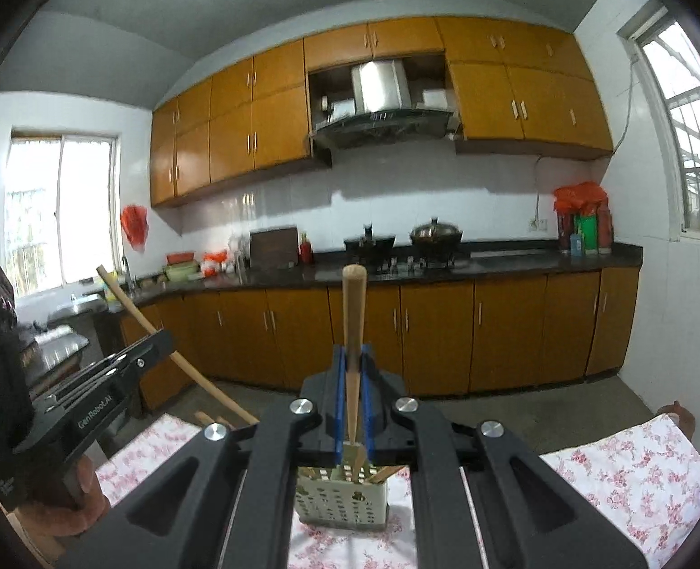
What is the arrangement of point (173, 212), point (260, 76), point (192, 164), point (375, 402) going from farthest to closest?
1. point (173, 212)
2. point (192, 164)
3. point (260, 76)
4. point (375, 402)

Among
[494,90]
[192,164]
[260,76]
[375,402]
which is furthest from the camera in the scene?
[192,164]

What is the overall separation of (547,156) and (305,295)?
192.8cm

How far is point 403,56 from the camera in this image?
1277mm

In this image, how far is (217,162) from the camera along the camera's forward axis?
1.701 m

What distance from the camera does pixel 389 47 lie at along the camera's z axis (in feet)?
4.125

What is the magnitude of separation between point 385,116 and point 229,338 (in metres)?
1.687

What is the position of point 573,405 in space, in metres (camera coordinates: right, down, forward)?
(1.267, 0.689, 1.073)

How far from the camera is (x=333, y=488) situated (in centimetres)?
25.3

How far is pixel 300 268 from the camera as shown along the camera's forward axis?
1883mm

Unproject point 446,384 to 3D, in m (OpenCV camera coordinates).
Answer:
(0.548, 0.572, 1.440)

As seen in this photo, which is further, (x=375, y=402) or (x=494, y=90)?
(x=494, y=90)

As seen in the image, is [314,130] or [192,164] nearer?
[314,130]

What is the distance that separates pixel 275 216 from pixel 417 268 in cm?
121.8

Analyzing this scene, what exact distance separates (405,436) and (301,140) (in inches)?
69.17

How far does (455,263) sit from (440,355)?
527 millimetres

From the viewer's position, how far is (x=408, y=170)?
177.2 centimetres

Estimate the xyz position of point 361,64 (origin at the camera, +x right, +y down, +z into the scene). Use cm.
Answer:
(6.8, -142.1, 137.5)

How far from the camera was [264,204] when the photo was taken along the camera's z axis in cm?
208.8

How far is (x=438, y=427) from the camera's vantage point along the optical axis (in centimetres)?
6.8

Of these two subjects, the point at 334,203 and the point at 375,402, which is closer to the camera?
the point at 375,402

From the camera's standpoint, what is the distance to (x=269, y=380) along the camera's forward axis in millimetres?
1724

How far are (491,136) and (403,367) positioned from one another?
141.4 cm
